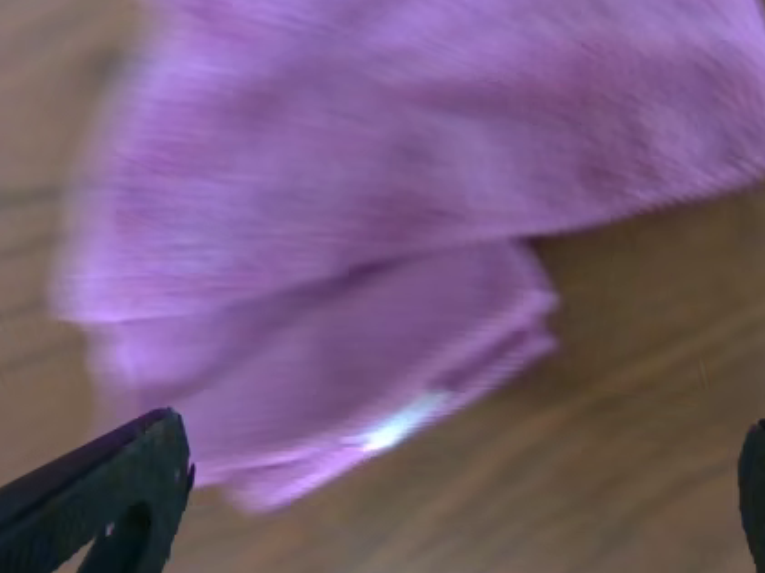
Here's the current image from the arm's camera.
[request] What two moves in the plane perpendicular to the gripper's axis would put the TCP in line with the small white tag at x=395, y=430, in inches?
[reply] To line the gripper up with the small white tag at x=395, y=430 in its own frame, it should move 0.6 in to the left and 1.2 in down.
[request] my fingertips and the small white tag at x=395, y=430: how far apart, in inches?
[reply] About 2.1 in from the small white tag at x=395, y=430.
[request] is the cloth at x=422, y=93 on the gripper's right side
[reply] No.
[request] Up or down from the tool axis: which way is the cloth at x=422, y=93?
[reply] In the tool frame, the vertical direction toward the cloth at x=422, y=93 is up.
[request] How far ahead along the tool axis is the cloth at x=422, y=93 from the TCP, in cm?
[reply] It's 9.6 cm.
